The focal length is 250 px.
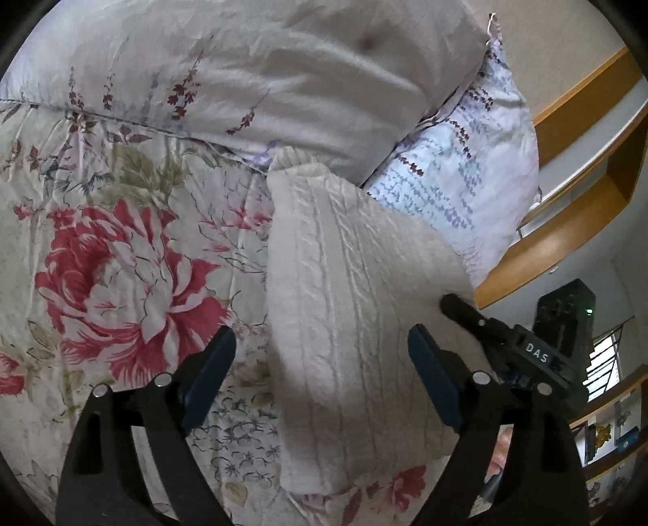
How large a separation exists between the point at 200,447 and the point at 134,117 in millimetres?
223

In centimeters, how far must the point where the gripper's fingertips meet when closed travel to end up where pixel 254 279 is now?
5.9

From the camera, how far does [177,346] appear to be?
108 millimetres

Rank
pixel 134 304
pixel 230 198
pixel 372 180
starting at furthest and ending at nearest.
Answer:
pixel 372 180 → pixel 230 198 → pixel 134 304

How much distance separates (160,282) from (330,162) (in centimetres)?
18.1

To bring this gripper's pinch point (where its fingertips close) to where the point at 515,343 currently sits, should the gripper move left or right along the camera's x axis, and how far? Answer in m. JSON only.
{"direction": "right", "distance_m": 0.137}

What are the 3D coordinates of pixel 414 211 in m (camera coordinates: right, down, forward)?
(0.112, -0.065, 0.287)

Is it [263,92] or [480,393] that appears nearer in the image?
[480,393]

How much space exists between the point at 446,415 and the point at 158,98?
9.40 inches

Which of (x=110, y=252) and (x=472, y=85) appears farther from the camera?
(x=472, y=85)

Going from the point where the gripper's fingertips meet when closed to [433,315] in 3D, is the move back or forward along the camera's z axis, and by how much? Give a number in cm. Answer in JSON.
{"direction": "forward", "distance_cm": 4.0}

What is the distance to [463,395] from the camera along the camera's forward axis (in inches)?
2.52

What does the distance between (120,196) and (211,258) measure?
7.8 centimetres

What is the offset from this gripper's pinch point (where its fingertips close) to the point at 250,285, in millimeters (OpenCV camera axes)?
(-46, -21, 25)

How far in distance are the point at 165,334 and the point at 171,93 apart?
158mm

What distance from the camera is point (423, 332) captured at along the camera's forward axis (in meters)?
0.10

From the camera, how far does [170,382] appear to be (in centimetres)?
6.5

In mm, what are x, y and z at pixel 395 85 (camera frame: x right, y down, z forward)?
(67, -166, 180)

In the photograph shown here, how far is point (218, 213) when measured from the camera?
0.546ft

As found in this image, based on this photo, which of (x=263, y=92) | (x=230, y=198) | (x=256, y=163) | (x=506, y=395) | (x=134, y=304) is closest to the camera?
(x=506, y=395)

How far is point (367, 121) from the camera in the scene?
206 millimetres

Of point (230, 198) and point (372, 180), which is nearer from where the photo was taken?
point (230, 198)

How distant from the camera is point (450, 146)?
0.26 metres

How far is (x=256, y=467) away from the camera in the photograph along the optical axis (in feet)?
0.31

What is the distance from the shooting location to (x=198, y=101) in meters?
0.13

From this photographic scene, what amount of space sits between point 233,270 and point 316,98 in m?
0.14

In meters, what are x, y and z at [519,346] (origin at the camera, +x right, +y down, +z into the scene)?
(0.139, 0.058, 0.128)
